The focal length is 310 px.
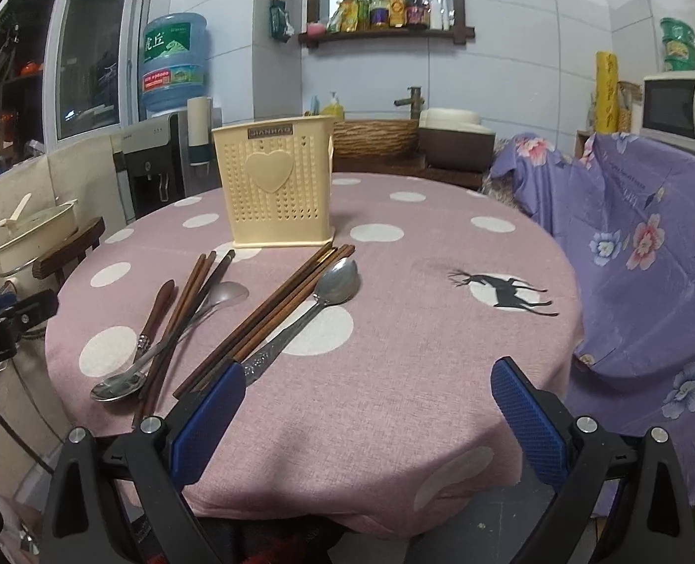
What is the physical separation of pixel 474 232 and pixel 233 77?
1.07 metres

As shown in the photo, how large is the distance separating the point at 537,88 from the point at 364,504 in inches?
57.47

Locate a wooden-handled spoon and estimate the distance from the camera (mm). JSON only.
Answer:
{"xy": [139, 350], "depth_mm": 204}

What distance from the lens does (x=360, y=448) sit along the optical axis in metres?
0.14

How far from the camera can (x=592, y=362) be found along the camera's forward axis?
1.777 ft

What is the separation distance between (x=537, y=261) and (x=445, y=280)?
13.6cm

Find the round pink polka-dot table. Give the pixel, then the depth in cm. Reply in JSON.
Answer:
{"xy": [416, 310], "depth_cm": 24.9}

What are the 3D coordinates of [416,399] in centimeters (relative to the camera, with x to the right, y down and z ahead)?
(4.1, 7.1, 17.1)

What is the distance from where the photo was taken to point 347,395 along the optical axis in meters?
0.18

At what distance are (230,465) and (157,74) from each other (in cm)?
117.8

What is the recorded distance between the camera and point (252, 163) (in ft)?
1.05

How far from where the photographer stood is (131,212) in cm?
100.5

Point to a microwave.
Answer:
[684,107]

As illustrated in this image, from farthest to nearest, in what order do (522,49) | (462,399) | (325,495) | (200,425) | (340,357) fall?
1. (522,49)
2. (340,357)
3. (462,399)
4. (325,495)
5. (200,425)

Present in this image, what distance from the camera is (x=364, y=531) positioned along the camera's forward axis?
0.14 m

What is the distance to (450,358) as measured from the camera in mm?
198

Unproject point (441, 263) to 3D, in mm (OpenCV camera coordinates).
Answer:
(102, -20, 321)

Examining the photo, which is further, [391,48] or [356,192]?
[391,48]

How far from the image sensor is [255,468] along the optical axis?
0.13 meters

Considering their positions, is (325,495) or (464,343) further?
(464,343)

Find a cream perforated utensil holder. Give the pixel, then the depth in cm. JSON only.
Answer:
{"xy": [278, 187], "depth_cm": 33.5}

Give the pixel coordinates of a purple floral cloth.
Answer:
(664, 261)
